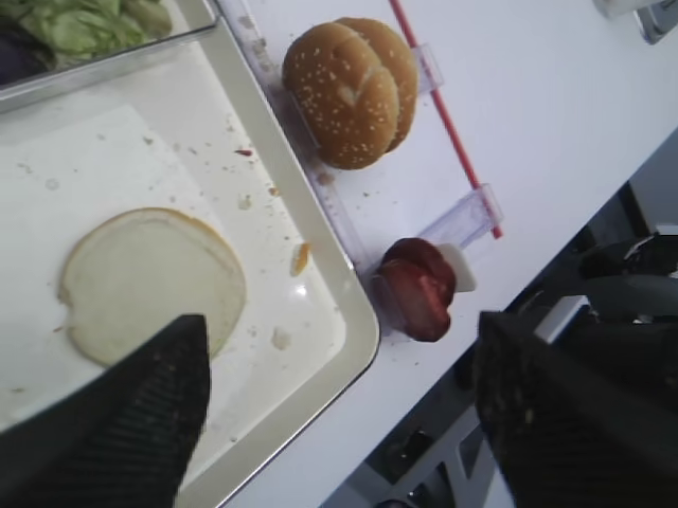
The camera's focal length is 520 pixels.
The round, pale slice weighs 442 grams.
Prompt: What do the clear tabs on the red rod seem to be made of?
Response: Clear plastic.

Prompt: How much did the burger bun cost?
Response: The photo can't show what the bun cost.

Prompt: Is it pixel (90, 422) or the spot near (356, 313) that's farther from the camera?
Response: The spot near (356, 313).

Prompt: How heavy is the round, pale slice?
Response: 442 grams.

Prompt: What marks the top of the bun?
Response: It is dotted with small pale seeds.

